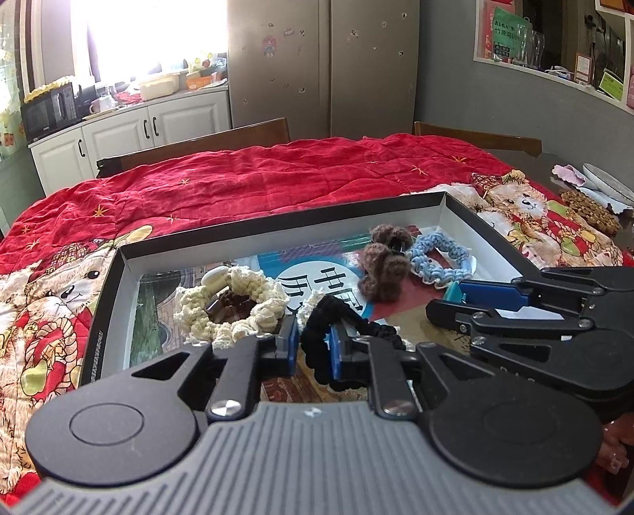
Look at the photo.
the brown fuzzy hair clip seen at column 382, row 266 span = 56 mm
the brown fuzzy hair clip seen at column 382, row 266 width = 34 mm
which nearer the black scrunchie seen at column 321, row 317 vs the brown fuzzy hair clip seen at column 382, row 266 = the black scrunchie
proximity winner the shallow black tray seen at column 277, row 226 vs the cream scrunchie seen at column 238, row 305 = the cream scrunchie
